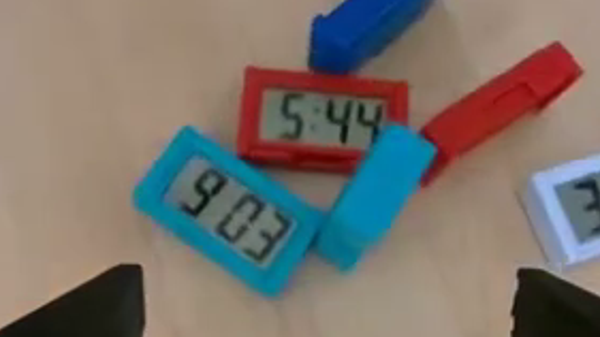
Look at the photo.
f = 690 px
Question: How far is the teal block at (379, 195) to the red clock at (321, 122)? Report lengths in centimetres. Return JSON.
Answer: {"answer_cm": 6.1}

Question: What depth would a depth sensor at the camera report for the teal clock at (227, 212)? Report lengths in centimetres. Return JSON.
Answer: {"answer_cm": 24.5}

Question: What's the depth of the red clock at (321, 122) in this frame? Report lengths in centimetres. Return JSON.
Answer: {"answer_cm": 25.9}

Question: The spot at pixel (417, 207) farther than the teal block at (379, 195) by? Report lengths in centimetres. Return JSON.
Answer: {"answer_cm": 6.1}

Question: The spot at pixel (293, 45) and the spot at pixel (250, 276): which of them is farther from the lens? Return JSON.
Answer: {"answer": "spot at pixel (293, 45)"}

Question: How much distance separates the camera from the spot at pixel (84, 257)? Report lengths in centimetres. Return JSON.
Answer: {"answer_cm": 25.0}

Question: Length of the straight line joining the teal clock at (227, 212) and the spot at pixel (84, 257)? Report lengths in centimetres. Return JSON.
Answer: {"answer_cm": 5.6}

